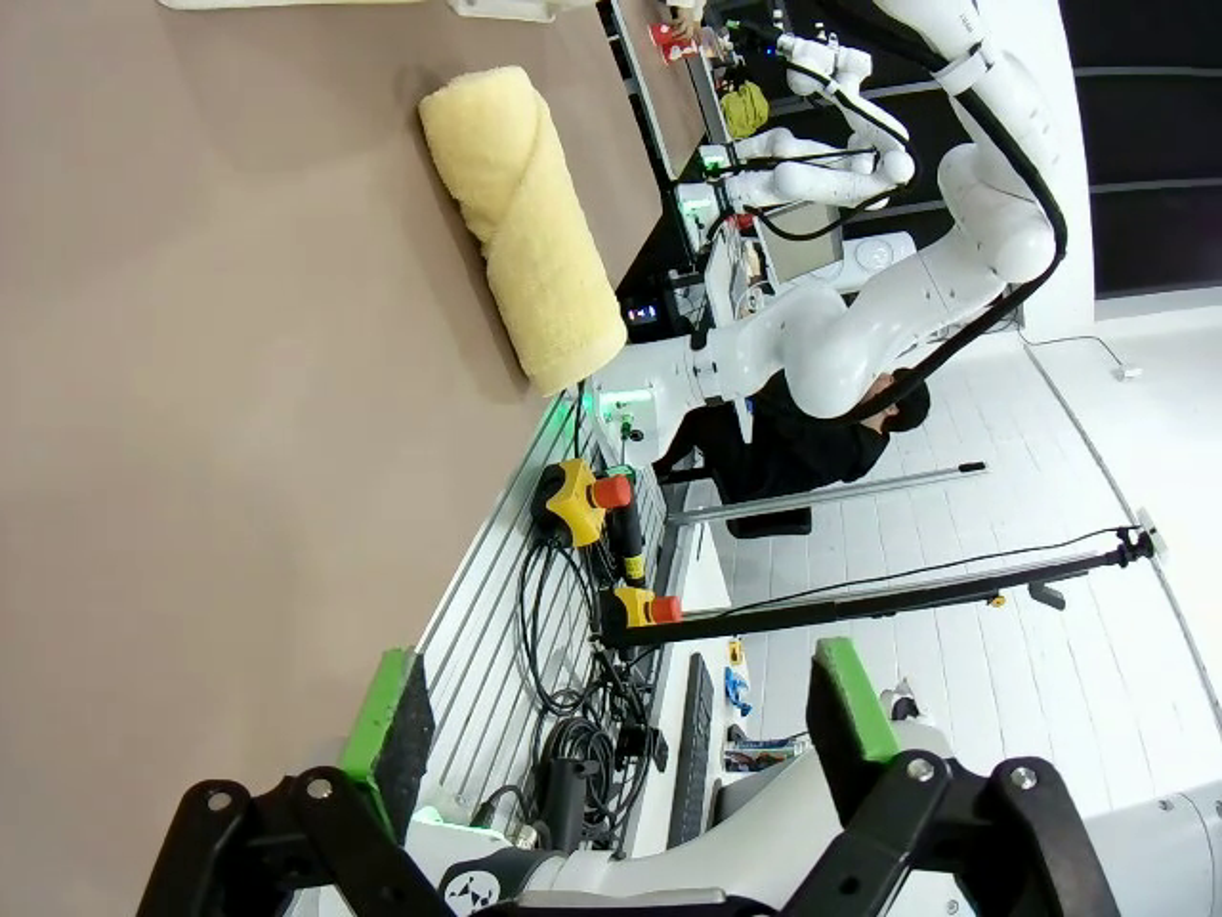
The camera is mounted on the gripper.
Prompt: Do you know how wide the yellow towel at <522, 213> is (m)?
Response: 0.069 meters

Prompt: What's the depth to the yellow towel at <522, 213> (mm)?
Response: 408 millimeters

